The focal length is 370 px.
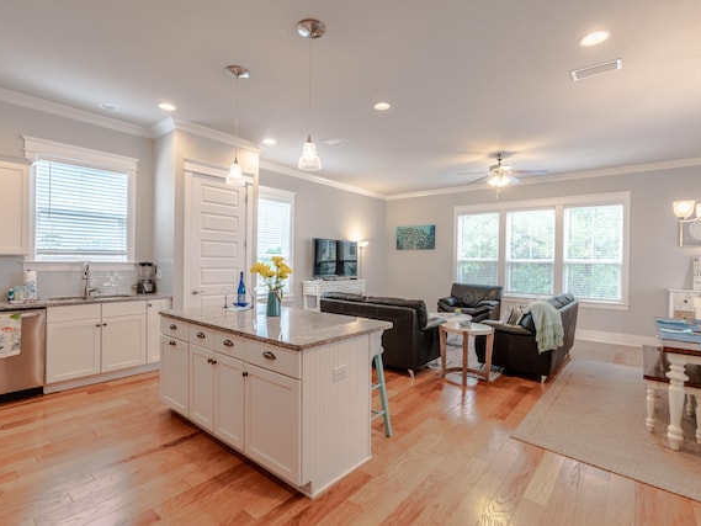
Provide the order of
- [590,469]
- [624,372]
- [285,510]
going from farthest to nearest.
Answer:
1. [624,372]
2. [590,469]
3. [285,510]

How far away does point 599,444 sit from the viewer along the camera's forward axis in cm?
276

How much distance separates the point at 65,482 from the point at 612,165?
7474 millimetres

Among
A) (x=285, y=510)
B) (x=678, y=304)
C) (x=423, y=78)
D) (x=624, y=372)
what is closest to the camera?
(x=285, y=510)

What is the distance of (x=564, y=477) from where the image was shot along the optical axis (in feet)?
7.74

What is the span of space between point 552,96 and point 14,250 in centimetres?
527

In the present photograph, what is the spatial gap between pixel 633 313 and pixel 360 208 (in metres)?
5.14

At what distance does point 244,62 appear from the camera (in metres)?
2.99

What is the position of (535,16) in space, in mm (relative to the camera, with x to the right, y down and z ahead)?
(1170, -1560, 2373)

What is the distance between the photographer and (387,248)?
8.85 metres

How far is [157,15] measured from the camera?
7.96 ft

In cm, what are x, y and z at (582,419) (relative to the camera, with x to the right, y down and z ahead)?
(196, 132, 317)

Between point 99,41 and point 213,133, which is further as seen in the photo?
point 213,133

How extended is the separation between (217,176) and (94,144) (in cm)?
132

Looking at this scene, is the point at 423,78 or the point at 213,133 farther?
the point at 213,133

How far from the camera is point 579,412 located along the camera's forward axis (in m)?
3.32

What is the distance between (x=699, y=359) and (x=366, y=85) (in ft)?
10.6

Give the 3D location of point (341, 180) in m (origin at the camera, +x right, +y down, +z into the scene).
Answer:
(-0.17, -1.61, 7.28)

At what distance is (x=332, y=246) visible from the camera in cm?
707

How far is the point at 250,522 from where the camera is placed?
1.92 m

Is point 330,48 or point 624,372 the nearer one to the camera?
point 330,48

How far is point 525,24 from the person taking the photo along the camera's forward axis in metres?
2.45

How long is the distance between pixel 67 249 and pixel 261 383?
326cm
